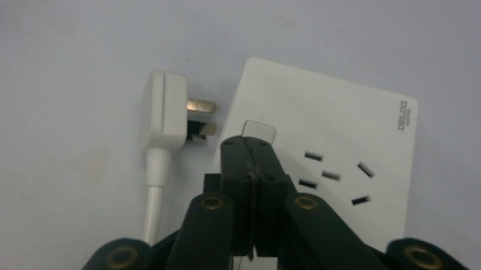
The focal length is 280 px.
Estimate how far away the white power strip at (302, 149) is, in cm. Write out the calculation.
Real size: about 8.3 cm
Endpoints: (224, 129), (408, 177)
Size in pixels = sqrt((408 - 224)^2 + (177 - 129)^2) = 190 px
Distance from the camera = focal length * real size / size in pixels = 280 * 8.3 / 190 = 12.2 cm
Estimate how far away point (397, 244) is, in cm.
5.9
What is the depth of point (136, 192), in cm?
14.5
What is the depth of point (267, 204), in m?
0.076
